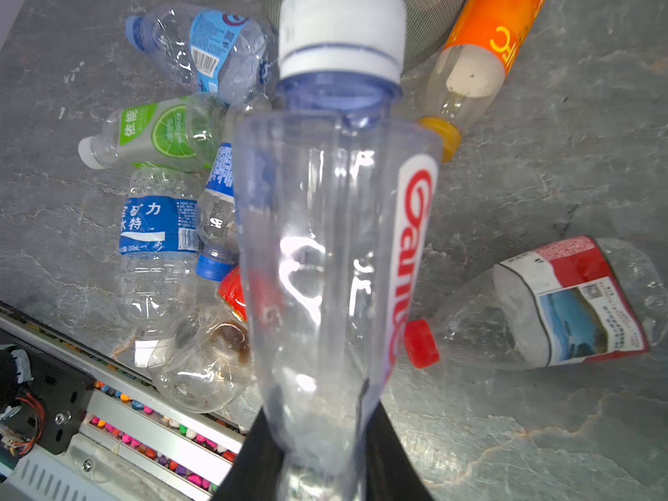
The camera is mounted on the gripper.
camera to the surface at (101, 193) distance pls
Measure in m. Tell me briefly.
The surface at (101, 193) appears at a camera distance of 0.319 m.
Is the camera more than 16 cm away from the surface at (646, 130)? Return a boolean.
True
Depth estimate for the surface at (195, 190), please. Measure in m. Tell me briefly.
The camera is separated from the surface at (195, 190) by 0.262 m.
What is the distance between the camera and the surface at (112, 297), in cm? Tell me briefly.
The range from the camera to the surface at (112, 297) is 29.7 cm.
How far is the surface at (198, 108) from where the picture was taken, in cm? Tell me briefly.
The depth of the surface at (198, 108) is 25.1 cm.
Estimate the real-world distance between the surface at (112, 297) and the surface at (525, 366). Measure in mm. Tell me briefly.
From the surface at (112, 297) to the surface at (525, 366) it is 392 mm.
